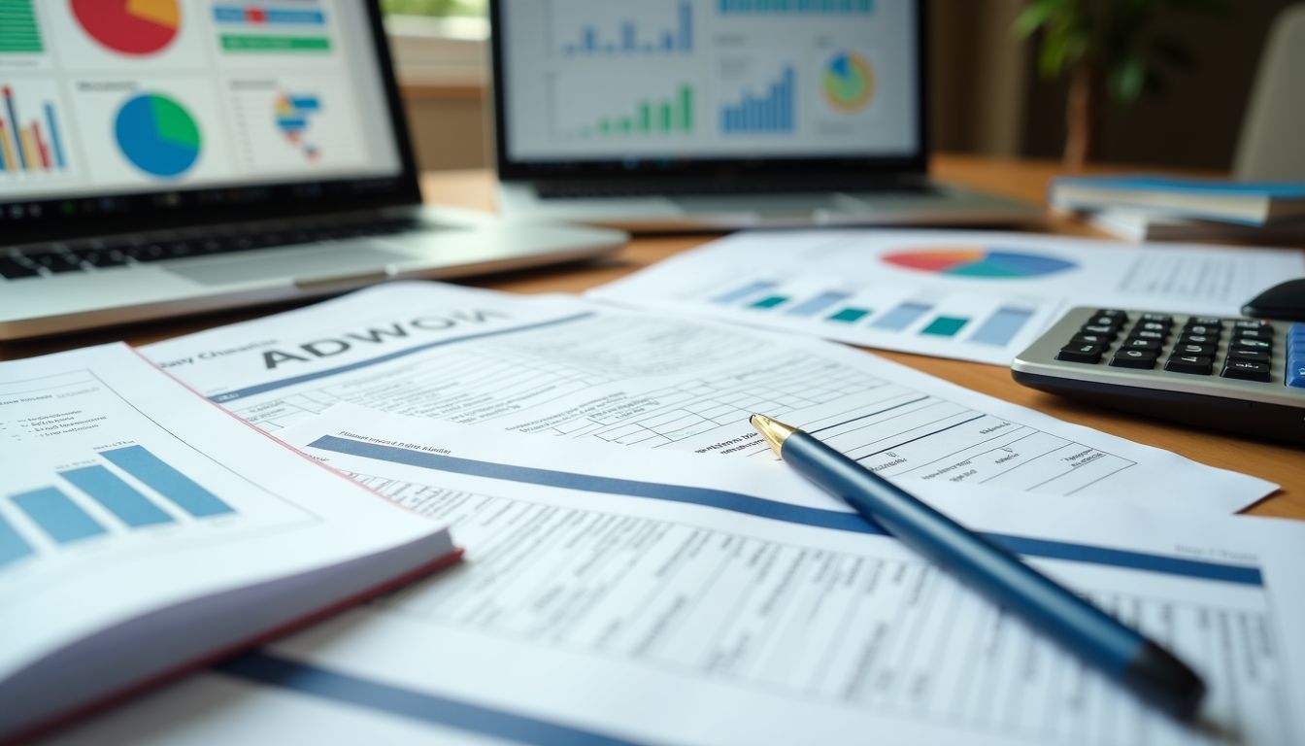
What's the straight distance from the financial document at pixel <660, 392> over to the laptop trackpad at pixel <288, 265>? Tell me briefly. Answer: Estimated: 15.9 cm.
What's the straight distance from the point at <1026, 601> over to the point at <348, 194>? Tell me briefly. Answer: Estimated: 34.7 cm.
What's the straight distance from the point at <261, 212> over to the point at <180, 140>? Tell me briefly. Answer: Estimated: 3.9 cm.
